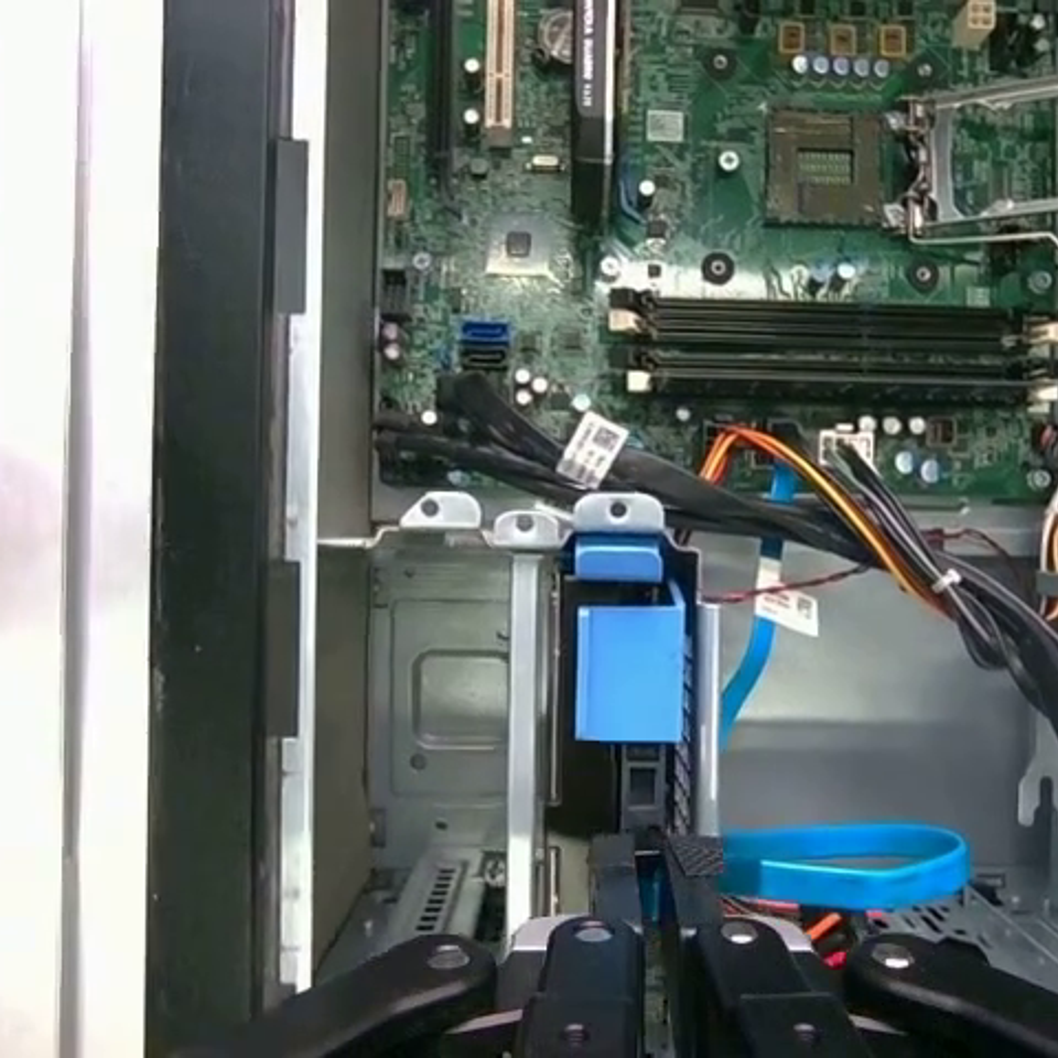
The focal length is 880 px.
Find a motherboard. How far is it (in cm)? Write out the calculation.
Location: (646, 203)
Edges: (382, 251), (1054, 251)
Span in the image = 1054 - 382 = 672 px
Physical span: about 24.3 cm
Distance from the camera = focal length * physical span / span in the image = 880 * 24.3 / 672 = 31.8 cm
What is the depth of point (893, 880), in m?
0.17
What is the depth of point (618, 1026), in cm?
9.2
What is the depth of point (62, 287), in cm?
32.5
